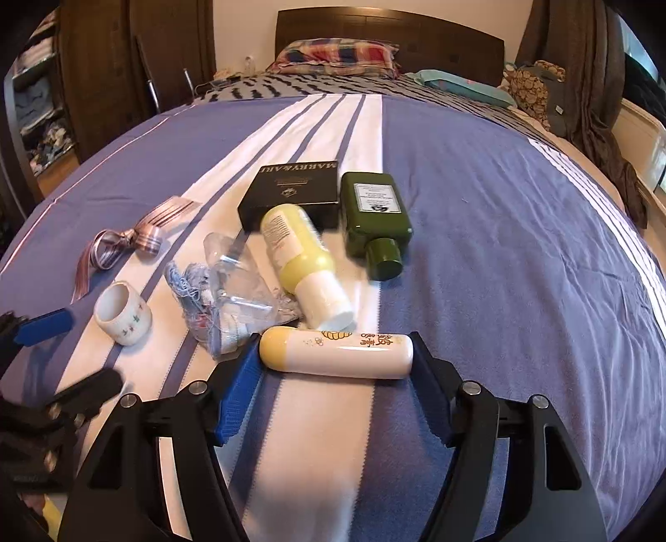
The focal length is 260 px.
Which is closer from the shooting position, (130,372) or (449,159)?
(130,372)

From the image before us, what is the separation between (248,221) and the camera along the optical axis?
0.570ft

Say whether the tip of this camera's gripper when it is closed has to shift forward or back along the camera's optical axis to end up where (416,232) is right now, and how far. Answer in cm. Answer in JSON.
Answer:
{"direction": "forward", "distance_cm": 4.9}

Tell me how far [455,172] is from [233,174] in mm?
249

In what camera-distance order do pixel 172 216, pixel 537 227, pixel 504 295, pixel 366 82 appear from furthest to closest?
pixel 366 82 → pixel 537 227 → pixel 172 216 → pixel 504 295

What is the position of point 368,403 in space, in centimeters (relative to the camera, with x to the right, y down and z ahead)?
(1.6, 5.6, 10.0)

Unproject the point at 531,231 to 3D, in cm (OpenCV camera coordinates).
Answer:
(19.1, -4.1, 19.0)

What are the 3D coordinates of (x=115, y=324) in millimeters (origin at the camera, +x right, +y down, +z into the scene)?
(-119, 28, 100)

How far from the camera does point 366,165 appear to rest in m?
0.251

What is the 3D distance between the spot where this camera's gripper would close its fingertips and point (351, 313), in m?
0.022

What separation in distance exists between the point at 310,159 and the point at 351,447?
26.8 cm

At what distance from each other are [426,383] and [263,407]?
0.229 feet

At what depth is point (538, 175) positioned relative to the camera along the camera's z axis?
31.5 cm

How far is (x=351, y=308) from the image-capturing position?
4.73 inches

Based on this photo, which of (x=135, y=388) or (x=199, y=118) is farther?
(x=199, y=118)

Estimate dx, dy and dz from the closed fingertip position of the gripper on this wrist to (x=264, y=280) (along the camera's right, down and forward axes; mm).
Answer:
(-42, -33, 21)

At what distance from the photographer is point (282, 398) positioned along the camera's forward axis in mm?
103

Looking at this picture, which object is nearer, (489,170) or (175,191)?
(175,191)

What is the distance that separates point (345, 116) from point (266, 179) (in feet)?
0.976

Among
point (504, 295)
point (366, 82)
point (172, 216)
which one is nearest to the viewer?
point (504, 295)

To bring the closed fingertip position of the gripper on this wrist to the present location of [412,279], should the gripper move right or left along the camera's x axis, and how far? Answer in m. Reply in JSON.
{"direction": "right", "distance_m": 0.047}

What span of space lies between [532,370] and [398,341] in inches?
3.39

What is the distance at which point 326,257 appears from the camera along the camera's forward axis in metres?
0.134

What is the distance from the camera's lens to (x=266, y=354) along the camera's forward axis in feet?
0.344

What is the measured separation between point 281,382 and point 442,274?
114mm

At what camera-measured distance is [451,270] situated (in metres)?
0.153

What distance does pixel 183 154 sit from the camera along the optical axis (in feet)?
0.997
